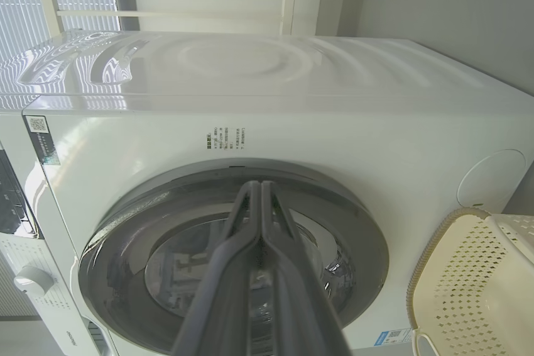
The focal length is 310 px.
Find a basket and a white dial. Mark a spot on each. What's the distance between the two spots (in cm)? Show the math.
Basket: at (521, 302), depth ≈ 48.1 cm
White dial: at (33, 281), depth ≈ 48.1 cm
Offset across the image ≈ 78.8 cm
Depth offset = 48.1 - 48.1 = 0.0 cm
Distance = √(offset across the image² + depth offset²) = √(78.8² + 0.0²) = 78.8 cm
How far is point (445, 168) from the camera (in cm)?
42.8
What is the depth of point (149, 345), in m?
0.56
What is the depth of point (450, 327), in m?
0.55
